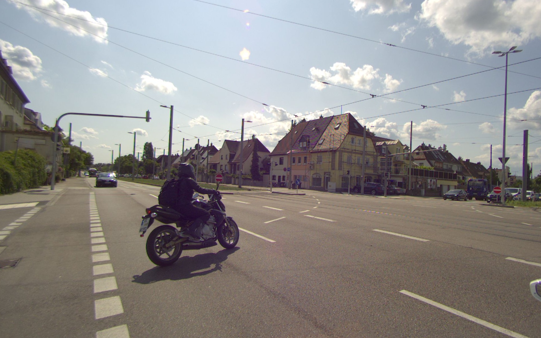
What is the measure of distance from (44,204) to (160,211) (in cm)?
1027

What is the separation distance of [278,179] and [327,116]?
14.8 meters

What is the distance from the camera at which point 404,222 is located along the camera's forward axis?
9.28m

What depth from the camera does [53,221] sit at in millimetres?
7644

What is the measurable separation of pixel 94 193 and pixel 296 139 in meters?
40.9

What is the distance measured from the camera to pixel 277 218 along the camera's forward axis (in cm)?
885

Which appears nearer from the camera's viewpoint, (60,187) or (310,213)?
(310,213)

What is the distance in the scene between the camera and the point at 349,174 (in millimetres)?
44335

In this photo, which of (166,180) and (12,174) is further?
(12,174)

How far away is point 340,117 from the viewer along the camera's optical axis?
47919 millimetres

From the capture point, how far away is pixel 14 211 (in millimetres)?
9405

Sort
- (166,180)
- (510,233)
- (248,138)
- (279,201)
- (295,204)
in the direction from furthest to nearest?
1. (248,138)
2. (279,201)
3. (295,204)
4. (510,233)
5. (166,180)

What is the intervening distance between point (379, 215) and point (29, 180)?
2203 cm

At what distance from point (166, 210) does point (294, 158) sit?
47042mm

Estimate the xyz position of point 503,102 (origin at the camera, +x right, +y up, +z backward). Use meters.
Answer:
(22.25, 6.11, -26.72)

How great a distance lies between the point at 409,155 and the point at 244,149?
37.1m

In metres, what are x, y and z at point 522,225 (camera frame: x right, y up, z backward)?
(9.12, -1.96, -10.05)

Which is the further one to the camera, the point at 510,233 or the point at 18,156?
the point at 18,156

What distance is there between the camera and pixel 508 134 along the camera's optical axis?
22.9m

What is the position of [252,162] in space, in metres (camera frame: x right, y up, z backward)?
(-3.70, 1.40, -59.11)

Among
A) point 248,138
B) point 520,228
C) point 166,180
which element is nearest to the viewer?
point 166,180

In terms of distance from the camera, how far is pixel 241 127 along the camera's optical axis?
36585mm

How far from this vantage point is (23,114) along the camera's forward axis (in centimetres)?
4404
